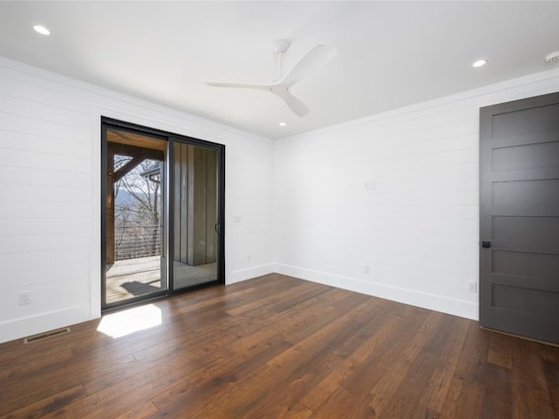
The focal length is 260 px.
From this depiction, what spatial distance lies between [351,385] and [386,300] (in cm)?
202

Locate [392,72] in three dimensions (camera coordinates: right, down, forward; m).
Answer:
(1.20, -1.46, 2.74)

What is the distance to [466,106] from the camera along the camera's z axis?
316 centimetres

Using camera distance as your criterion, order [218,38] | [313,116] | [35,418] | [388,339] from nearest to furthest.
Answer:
[35,418] < [218,38] < [388,339] < [313,116]

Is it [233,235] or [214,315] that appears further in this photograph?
[233,235]

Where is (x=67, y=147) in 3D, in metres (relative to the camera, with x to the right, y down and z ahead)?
(-2.39, -0.70, 2.97)

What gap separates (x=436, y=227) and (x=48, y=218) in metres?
4.58

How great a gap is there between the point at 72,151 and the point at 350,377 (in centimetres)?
366

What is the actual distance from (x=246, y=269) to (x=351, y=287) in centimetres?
192

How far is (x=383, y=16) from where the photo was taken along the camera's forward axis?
1.96 metres

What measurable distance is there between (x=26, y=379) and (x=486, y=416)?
3351 mm

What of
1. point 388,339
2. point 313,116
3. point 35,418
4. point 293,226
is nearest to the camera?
point 35,418

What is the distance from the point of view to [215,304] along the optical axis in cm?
363

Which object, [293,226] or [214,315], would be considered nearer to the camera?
[214,315]

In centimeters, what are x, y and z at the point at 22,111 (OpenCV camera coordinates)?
(-262, -100, 270)

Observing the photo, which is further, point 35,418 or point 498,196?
point 498,196

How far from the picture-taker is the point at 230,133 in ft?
15.2

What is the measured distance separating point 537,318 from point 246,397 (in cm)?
299

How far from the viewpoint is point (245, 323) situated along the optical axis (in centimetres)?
304

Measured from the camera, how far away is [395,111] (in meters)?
3.74

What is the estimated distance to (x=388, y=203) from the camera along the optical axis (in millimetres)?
3828

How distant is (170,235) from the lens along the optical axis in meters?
3.92

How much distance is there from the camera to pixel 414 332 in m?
2.81
